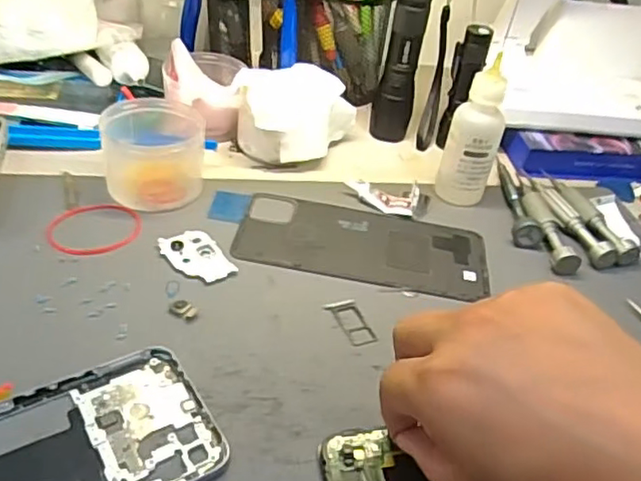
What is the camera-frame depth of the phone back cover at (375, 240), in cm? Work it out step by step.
Opposite edges: (239, 225), (487, 271)
Physical size across the view: about 16.0 cm
Size in pixels = sqrt((487 - 239)^2 + (271 - 225)^2) = 252 px
Focal length: about 630 px
Depth = focal length * physical size / size in pixels = 630 * 16.0 / 252 = 40.0 cm
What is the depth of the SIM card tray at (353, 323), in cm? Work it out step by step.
Opposite edges: (336, 302), (370, 343)
Physical size across the view: about 2.9 cm
Size in pixels = sqrt((370 - 336)^2 + (343 - 302)^2) = 53 px
Depth = focal length * physical size / size in pixels = 630 * 2.9 / 53 = 34.5 cm
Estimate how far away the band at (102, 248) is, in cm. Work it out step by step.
Opposite edges: (45, 235), (142, 225)
Physical size across the view: about 5.9 cm
Size in pixels = sqrt((142 - 45)^2 + (235 - 225)^2) = 98 px
Depth = focal length * physical size / size in pixels = 630 * 5.9 / 98 = 37.9 cm
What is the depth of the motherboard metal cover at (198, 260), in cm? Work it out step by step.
Opposite edges: (157, 239), (238, 270)
Physical size across the view: about 5.1 cm
Size in pixels = sqrt((238 - 157)^2 + (270 - 239)^2) = 87 px
Depth = focal length * physical size / size in pixels = 630 * 5.1 / 87 = 36.9 cm
